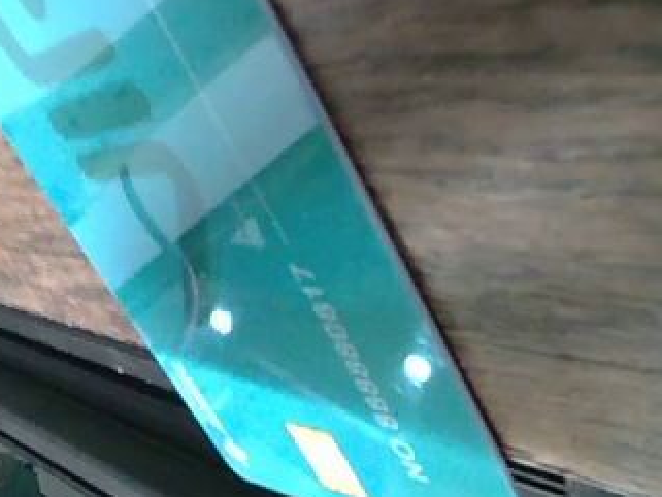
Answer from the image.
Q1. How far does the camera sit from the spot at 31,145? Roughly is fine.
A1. 4 inches.

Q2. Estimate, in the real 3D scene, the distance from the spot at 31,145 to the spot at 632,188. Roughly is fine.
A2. 3 inches.

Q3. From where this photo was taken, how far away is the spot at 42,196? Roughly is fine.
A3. 4 inches.

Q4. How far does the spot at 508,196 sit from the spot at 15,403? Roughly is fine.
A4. 7 inches.

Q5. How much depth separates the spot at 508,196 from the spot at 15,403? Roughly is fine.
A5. 6 inches.

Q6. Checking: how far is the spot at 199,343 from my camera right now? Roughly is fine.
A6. 4 inches.

